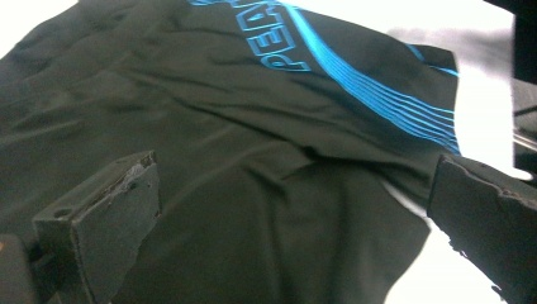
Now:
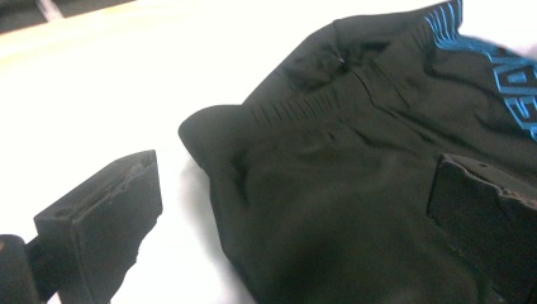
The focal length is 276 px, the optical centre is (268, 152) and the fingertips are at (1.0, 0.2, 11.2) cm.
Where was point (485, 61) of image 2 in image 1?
[227, 7]
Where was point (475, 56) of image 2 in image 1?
[219, 5]
